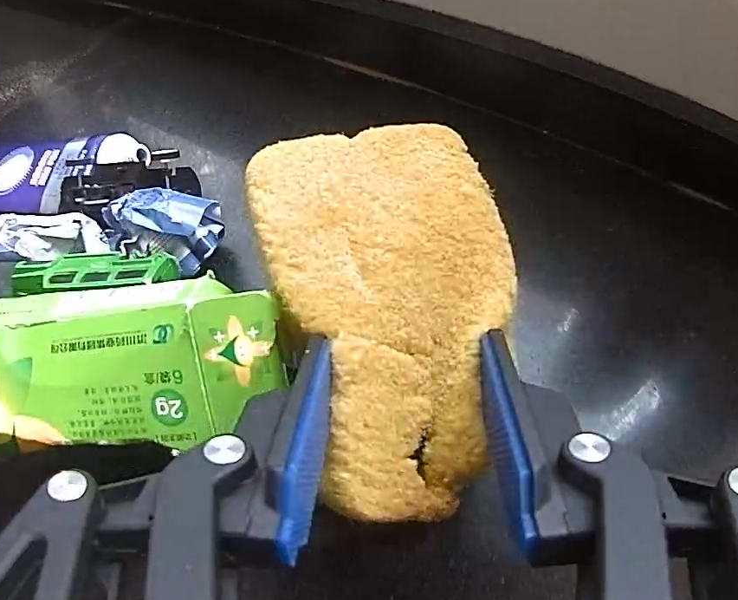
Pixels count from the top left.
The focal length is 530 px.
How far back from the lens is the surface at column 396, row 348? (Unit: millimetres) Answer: About 122mm.
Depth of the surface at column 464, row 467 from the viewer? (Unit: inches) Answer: About 4.6in from the camera.
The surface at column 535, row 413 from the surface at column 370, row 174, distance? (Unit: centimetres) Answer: Looks like 7.7cm.
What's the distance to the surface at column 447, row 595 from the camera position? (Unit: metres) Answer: 0.151m, roughly.
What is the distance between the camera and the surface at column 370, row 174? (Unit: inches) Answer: It's about 5.5in away.
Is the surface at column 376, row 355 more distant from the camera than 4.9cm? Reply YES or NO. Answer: YES.
